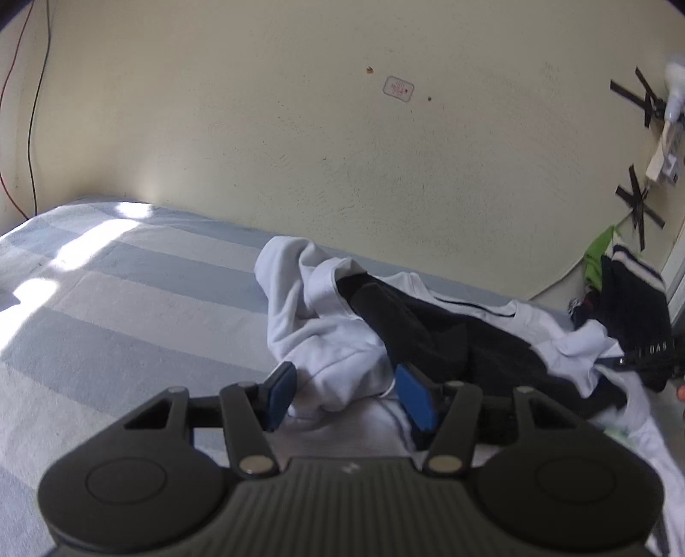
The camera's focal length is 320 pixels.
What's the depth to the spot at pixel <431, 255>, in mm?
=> It's roughly 413 mm from the lens.
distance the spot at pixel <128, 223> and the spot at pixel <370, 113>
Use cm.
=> Just about 29.3 cm.
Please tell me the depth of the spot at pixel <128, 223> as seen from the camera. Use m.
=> Estimated at 0.279 m.
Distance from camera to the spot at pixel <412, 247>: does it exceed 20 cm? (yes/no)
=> yes
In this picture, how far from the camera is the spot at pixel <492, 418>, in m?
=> The camera is 0.083 m from the spot at pixel <492, 418>.
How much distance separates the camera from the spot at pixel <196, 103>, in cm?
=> Maybe 28.2 cm.
